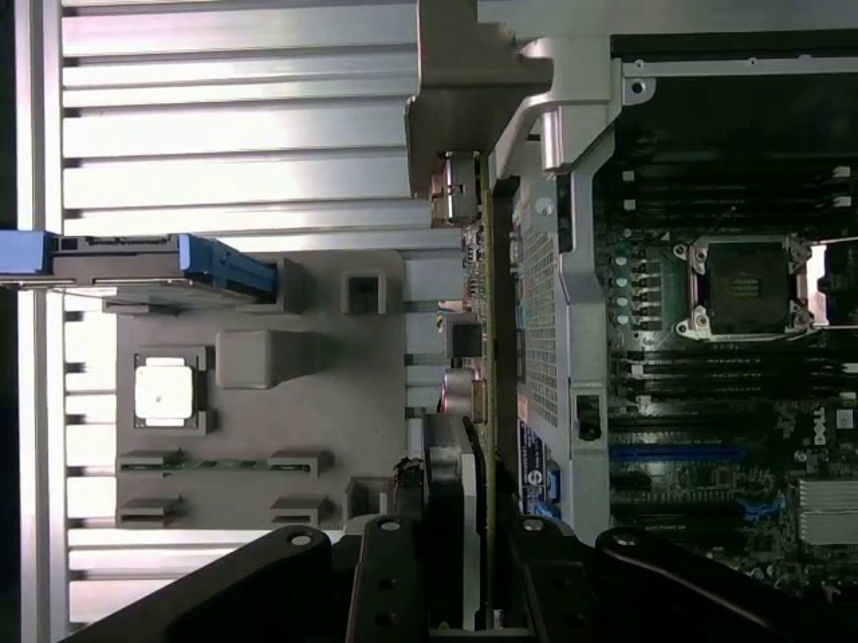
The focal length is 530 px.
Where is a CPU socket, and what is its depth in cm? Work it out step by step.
Location: (746, 280)
Edge pixels: (687, 289), (805, 287)
Span in the image = √((805 − 687)² + (289 − 287)²) = 118 px
True span ≈ 8.2 cm
Distance = focal length × true span ÷ span in the image = 530 × 8.2 ÷ 118 = 36.8 cm
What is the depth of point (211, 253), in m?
0.250
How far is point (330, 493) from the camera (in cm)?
38.9
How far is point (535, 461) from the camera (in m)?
0.376
